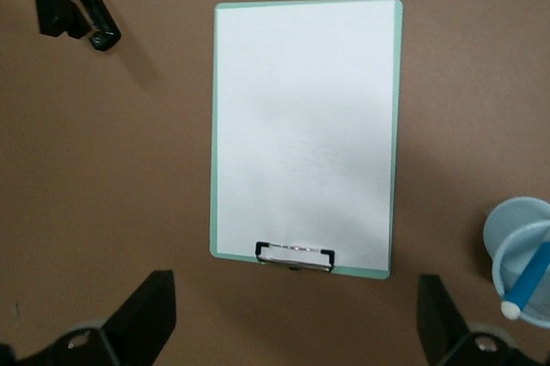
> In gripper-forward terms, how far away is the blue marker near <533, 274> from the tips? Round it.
17 centimetres.
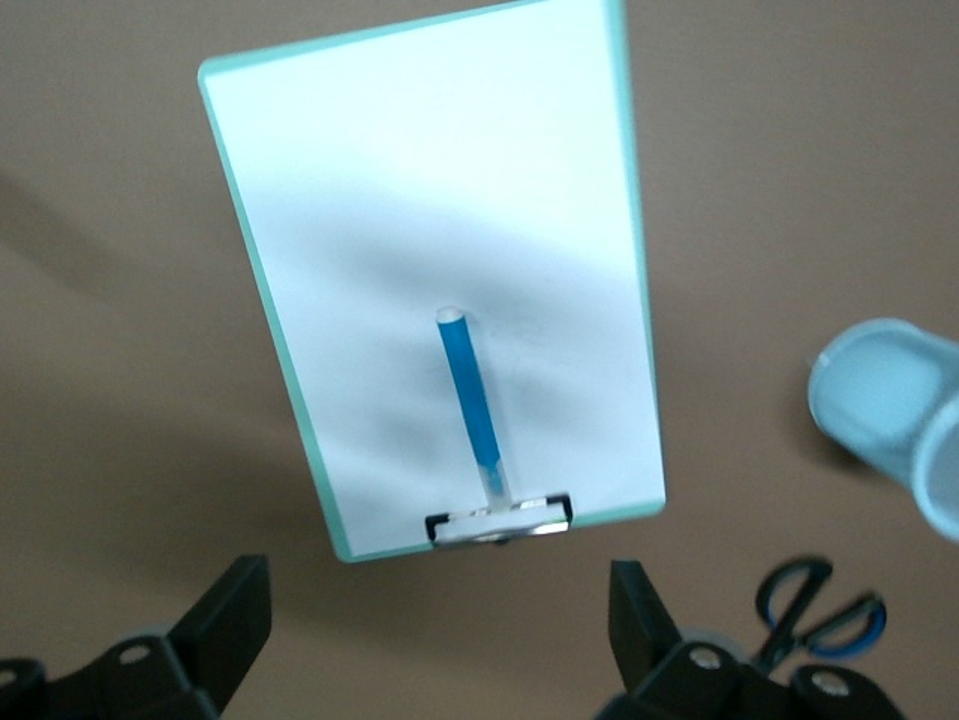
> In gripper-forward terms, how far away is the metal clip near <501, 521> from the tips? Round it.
21 centimetres.
